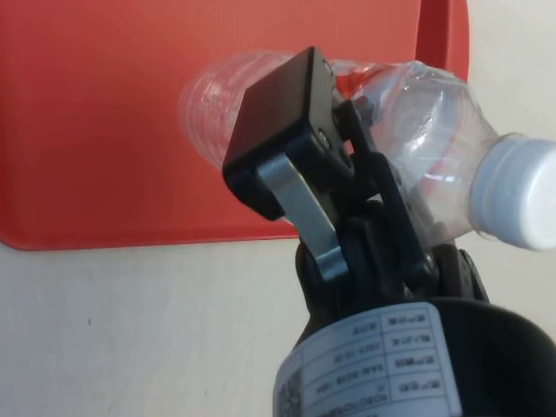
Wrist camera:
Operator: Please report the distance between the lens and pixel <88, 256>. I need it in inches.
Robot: Pixel <88, 256> sits about 19.2 in away.
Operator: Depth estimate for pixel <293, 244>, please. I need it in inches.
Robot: Roughly 21.0 in.
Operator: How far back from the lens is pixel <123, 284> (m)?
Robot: I'd say 0.501 m.
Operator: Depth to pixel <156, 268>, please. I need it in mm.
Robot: Pixel <156, 268> sits about 505 mm away.
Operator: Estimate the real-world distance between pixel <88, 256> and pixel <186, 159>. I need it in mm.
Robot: I get 109 mm.
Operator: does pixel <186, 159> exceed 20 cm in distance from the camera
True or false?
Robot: true
